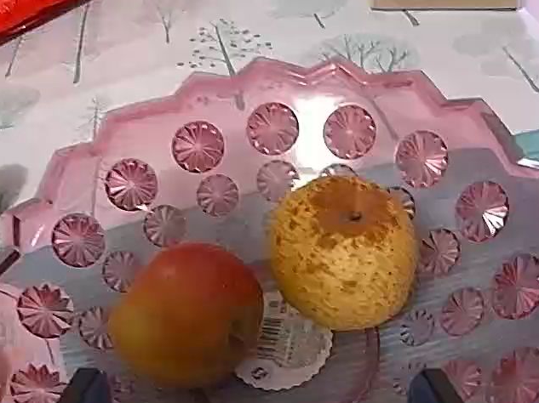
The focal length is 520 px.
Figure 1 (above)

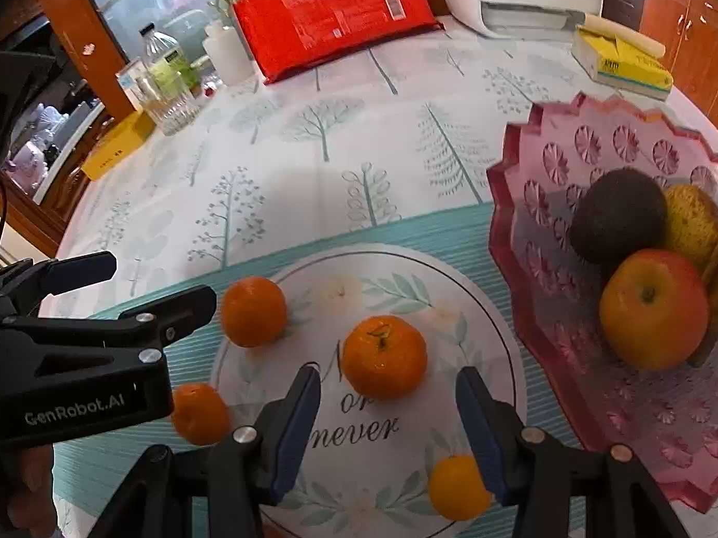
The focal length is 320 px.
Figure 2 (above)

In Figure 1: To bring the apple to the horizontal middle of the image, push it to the right.
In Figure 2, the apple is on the right.
